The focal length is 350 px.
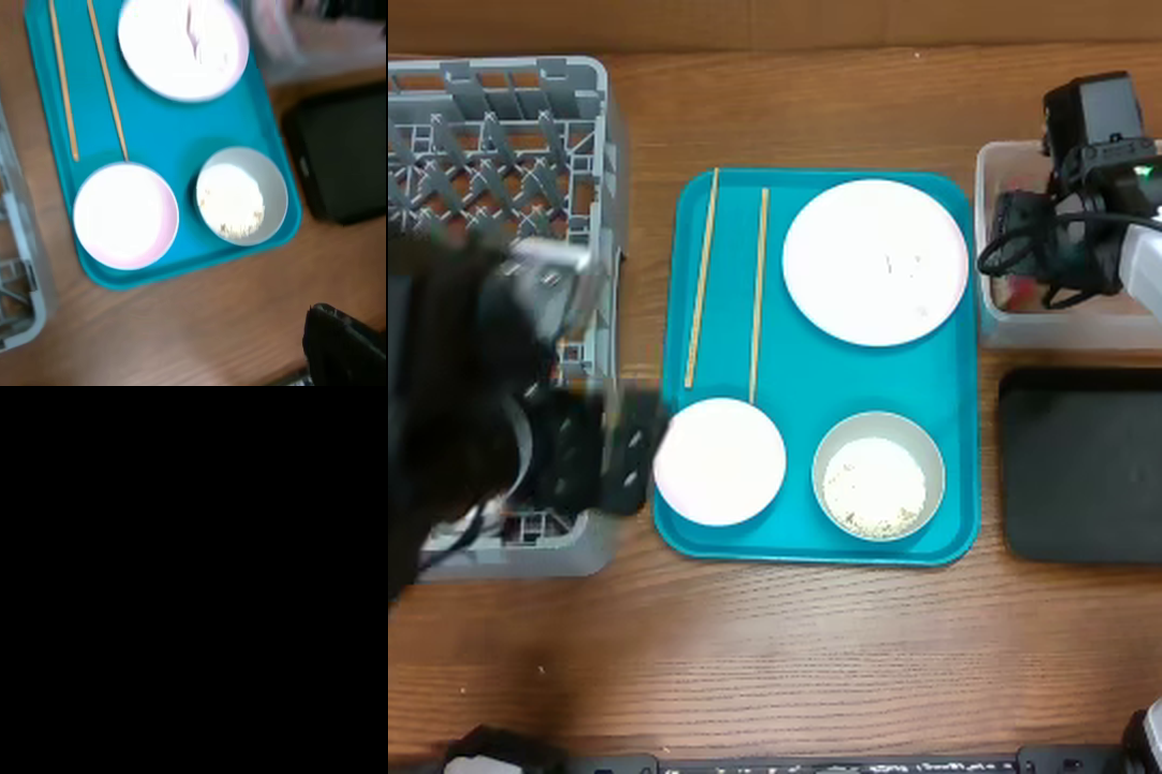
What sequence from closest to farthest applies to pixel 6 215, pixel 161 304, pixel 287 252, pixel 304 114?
pixel 6 215
pixel 161 304
pixel 287 252
pixel 304 114

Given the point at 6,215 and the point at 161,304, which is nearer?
the point at 6,215

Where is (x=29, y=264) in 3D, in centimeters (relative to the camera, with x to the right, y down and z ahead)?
(-15.1, 6.6, 30.2)

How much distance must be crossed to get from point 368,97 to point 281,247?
0.925 ft

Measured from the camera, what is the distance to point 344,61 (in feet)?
1.673

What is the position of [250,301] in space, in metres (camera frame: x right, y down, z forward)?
(0.073, 0.141, 0.471)

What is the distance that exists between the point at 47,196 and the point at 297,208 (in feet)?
1.081

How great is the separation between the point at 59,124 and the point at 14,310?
0.228 metres

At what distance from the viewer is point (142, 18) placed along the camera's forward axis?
473 mm

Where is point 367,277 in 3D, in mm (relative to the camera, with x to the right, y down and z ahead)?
(242, 121, 532)

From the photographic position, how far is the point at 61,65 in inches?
16.97

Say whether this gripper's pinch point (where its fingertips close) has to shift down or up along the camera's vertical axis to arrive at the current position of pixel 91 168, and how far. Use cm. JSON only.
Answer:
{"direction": "up", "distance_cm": 6.5}

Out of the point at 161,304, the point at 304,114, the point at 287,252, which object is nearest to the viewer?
the point at 161,304

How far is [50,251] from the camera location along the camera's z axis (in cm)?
39.9

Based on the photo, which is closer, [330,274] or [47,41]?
[47,41]

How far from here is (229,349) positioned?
17.76 inches

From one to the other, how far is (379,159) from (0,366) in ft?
1.936

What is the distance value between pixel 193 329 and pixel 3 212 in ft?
0.894

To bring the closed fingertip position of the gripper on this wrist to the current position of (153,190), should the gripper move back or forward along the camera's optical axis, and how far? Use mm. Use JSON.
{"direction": "forward", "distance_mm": 320}

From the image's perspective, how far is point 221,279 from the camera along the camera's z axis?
46.4 centimetres

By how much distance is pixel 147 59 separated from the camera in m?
0.473

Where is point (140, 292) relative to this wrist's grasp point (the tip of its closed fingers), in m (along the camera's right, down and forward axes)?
(-0.051, 0.089, 0.333)

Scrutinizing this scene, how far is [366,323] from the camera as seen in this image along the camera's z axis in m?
0.519

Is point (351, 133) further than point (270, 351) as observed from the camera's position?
Yes

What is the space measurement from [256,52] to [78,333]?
0.447 m

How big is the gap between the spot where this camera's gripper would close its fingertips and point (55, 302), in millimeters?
323

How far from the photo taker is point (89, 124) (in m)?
0.438
